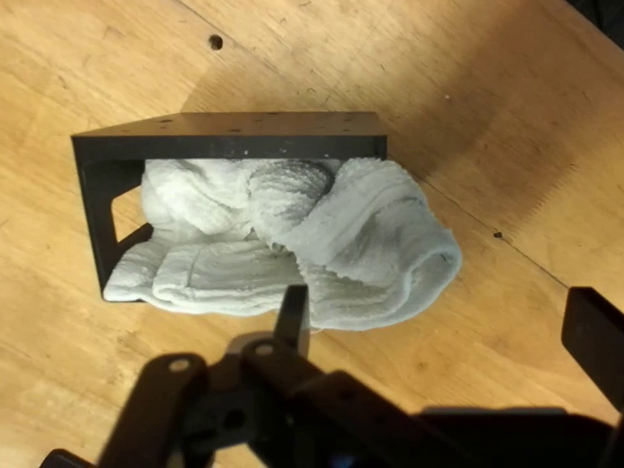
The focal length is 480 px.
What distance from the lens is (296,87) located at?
1.055 ft

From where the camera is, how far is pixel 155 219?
265 millimetres

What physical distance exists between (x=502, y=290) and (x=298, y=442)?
0.969ft

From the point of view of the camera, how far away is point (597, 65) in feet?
0.978

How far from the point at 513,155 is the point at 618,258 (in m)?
0.114

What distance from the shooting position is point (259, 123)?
0.825ft

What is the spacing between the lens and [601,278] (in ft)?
1.122

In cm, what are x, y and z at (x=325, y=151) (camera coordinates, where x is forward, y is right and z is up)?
(19.8, 0.6, 3.4)

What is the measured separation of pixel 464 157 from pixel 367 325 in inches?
6.91

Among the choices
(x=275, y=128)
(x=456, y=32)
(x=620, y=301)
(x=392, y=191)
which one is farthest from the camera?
(x=620, y=301)

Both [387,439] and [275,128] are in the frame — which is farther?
[275,128]

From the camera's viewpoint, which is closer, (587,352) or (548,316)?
(587,352)

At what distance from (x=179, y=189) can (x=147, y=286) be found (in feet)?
0.175

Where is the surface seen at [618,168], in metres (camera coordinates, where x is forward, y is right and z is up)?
(0.316, 0.213, 0.045)

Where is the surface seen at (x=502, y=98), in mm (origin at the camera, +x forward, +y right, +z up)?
(310, 128, 91)

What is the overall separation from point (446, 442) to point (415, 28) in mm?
286

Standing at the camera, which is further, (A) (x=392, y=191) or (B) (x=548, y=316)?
(B) (x=548, y=316)

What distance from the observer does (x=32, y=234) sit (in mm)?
373

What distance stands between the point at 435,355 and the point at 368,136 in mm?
239

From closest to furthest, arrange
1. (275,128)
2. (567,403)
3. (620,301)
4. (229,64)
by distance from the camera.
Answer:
(275,128) < (229,64) < (620,301) < (567,403)

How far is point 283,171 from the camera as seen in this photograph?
0.228 metres

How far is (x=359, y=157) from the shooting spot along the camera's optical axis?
19.8cm

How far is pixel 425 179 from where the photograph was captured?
0.332 meters
